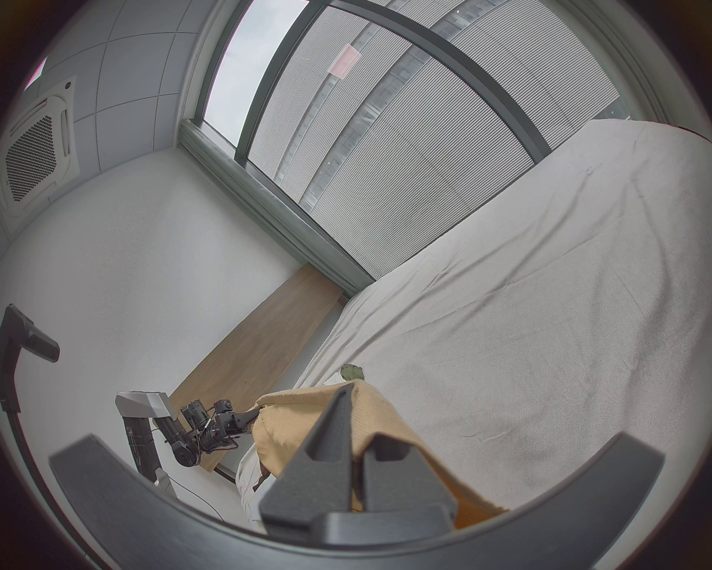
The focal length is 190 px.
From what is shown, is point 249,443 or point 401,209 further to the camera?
point 401,209

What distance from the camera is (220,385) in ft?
2.679

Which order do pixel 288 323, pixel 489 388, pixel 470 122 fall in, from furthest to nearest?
pixel 288 323, pixel 470 122, pixel 489 388

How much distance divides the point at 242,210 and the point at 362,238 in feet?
3.657

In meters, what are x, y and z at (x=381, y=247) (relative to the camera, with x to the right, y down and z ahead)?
(0.187, -0.274, 1.367)

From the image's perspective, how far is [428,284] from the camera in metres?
0.706

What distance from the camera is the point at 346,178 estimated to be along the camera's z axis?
1193mm

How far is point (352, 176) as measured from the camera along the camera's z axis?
46.10 inches

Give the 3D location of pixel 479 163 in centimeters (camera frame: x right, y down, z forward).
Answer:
(66.9, -65.8, 81.7)

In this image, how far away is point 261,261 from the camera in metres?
1.405

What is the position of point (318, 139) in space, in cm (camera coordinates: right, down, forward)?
(-24.9, -99.0, 109.9)

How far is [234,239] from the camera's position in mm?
1336

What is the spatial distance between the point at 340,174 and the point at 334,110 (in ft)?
1.389

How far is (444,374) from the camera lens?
34.8 cm

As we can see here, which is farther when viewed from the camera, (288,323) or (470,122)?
(288,323)

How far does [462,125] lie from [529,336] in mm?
1084

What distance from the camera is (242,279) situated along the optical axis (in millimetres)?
1239

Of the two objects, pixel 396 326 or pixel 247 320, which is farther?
pixel 247 320

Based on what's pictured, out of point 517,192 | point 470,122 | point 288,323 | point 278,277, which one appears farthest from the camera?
point 278,277

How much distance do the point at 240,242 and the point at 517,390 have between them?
1.698m

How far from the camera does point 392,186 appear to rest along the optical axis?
1104mm

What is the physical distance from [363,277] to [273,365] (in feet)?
2.877

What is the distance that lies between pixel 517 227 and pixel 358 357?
0.702 metres
